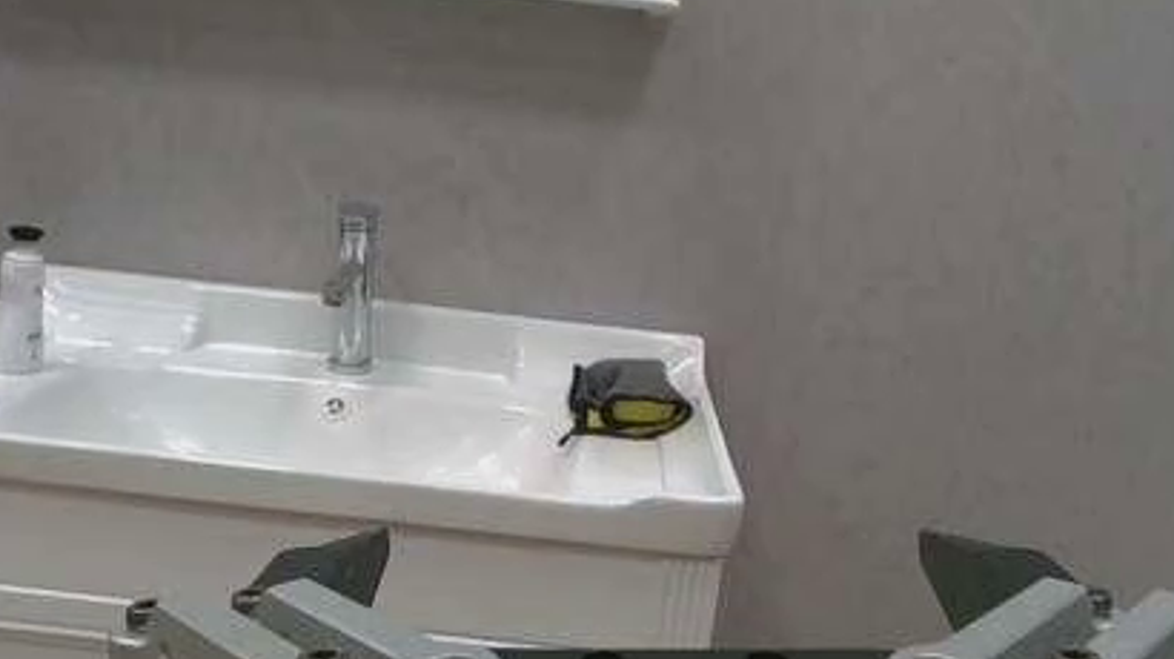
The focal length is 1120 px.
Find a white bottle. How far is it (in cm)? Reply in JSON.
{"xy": [21, 270], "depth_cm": 107.8}
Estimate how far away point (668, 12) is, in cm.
115.8
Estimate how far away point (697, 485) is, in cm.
95.8
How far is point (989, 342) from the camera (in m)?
1.33
